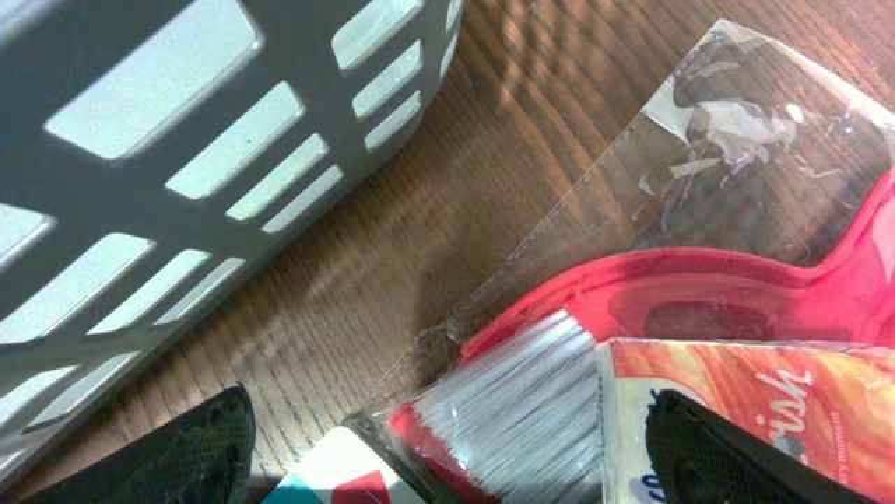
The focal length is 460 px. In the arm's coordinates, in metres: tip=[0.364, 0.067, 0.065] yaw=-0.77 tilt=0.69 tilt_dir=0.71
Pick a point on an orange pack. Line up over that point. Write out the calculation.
Orange pack: at (740, 406)
Spot straight below the gripper: (433, 391)
Offset right in the image ≈ 0.080 m
Offset up in the image ≈ -0.001 m
Image right, in the arm's axes = (cos(yaw), sin(yaw)) = (cos(-0.77), sin(-0.77)) = (0.718, -0.696)
Image up, in the arm's axes = (-sin(yaw), cos(yaw)) = (0.696, 0.718)
Move = offset right * image right + offset up * image up = 0.080 * (0.718, -0.696) + (-0.001) * (0.696, 0.718) = (0.057, -0.056) m
New position = tip + move = (0.364, 0.067) + (0.057, -0.056) = (0.421, 0.011) m
Distance to move = sqrt(0.057^2 + (-0.056)^2) = 0.080 m
Lined up to begin with (within 0.02 m)? 0.080 >= 0.02, so no
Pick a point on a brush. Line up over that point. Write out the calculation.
Brush: at (518, 399)
Spot straight below the gripper: (433, 391)
Offset right in the image ≈ 0.029 m
Offset up in the image ≈ -0.003 m
Image right, in the arm's axes = (cos(yaw), sin(yaw)) = (cos(-0.77), sin(-0.77)) = (0.718, -0.696)
Image up, in the arm's axes = (-sin(yaw), cos(yaw)) = (0.696, 0.718)
Move = offset right * image right + offset up * image up = 0.029 * (0.718, -0.696) + (-0.003) * (0.696, 0.718) = (0.019, -0.022) m
New position = tip + move = (0.364, 0.067) + (0.019, -0.022) = (0.383, 0.045) m
Distance to move = sqrt(0.019^2 + (-0.022)^2) = 0.029 m
Lined up to begin with (within 0.02 m)? 0.029 >= 0.02, so no
